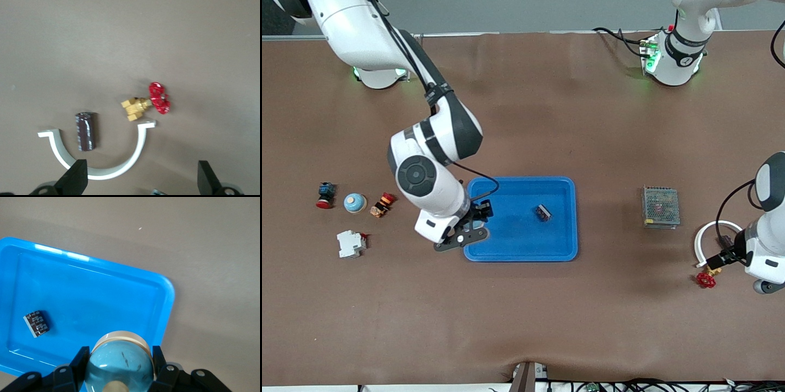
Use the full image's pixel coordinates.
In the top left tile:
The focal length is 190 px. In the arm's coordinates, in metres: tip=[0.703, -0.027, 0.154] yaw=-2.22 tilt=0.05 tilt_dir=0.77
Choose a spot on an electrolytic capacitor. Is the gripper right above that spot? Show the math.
Electrolytic capacitor: at (86, 131)
Where the gripper would land: (153, 128)
Offset right in the picture ≈ -0.108 m
Offset up in the picture ≈ 0.001 m
Picture right, in the arm's axes = (cos(yaw), sin(yaw)) = (cos(-2.22), sin(-2.22)) = (-0.605, -0.797)
Picture up, in the arm's axes = (-sin(yaw), cos(yaw)) = (0.797, -0.605)
Move = offset right × picture right + offset up × picture up = -0.108 × (-0.605, -0.797) + 0.001 × (0.797, -0.605) = (0.066, 0.085) m
Target = tip + move = (0.703, -0.027) + (0.066, 0.085) = (0.769, 0.058) m
Length of the move = √(0.066² + 0.085²) = 0.108 m
Lined up (within 0.02 m)? 0.108 ≥ 0.02, so no
